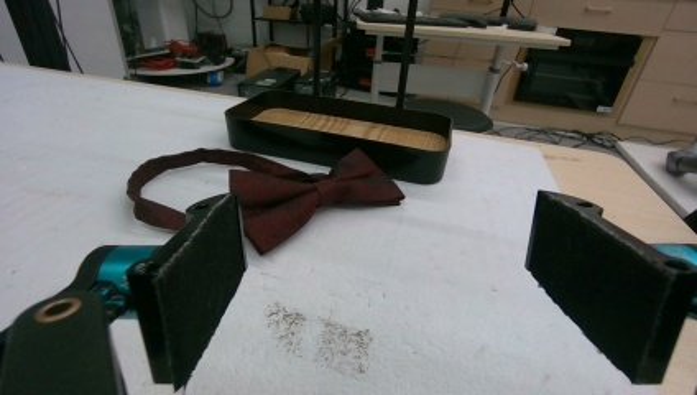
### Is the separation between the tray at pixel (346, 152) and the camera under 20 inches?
yes

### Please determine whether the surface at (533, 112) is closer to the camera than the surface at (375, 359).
no

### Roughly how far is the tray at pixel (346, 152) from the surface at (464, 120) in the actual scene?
36.6 inches

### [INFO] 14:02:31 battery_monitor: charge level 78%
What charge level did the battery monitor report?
78%

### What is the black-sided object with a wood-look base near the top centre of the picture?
It is a shallow, open tray with rounded corners.

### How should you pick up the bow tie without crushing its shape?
Gently, by the centre knot

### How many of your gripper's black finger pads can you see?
Two

